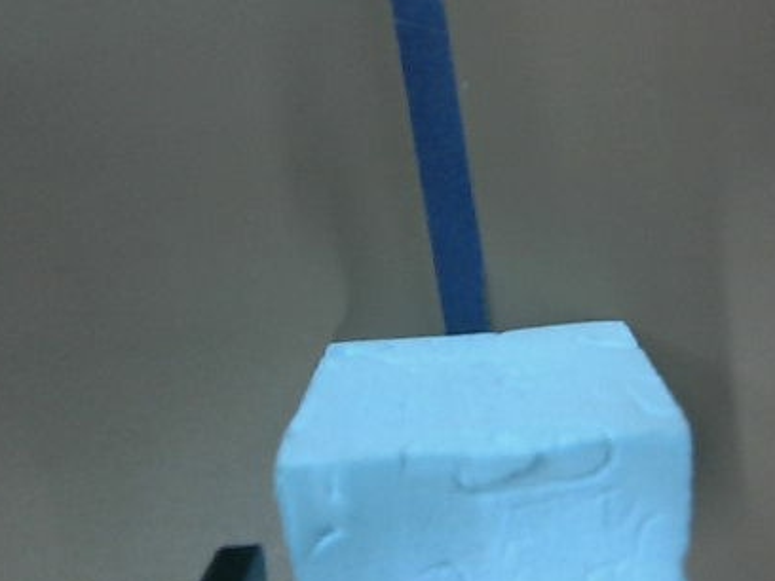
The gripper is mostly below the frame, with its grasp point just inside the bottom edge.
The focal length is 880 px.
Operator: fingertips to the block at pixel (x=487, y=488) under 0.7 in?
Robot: no
